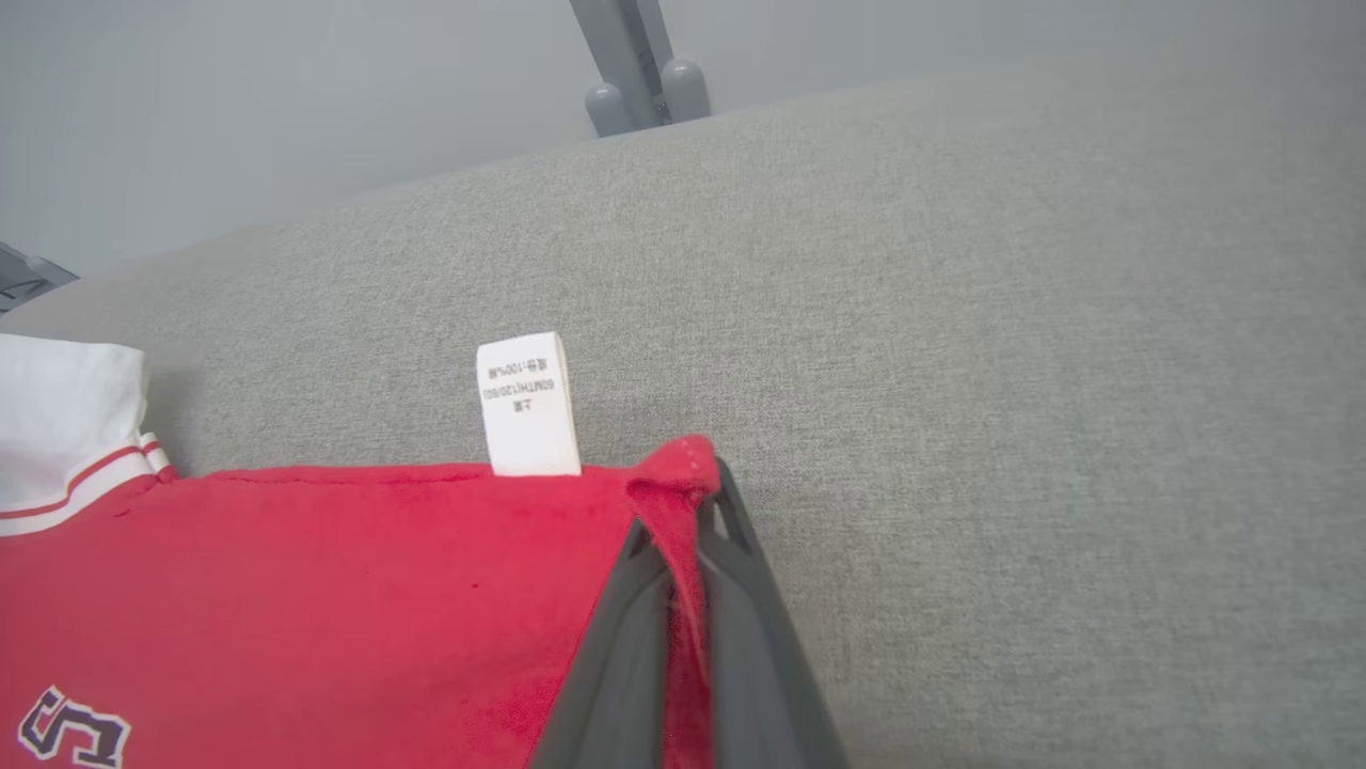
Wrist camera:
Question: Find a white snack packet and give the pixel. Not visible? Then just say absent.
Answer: absent

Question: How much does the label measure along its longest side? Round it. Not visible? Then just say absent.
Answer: around 3cm

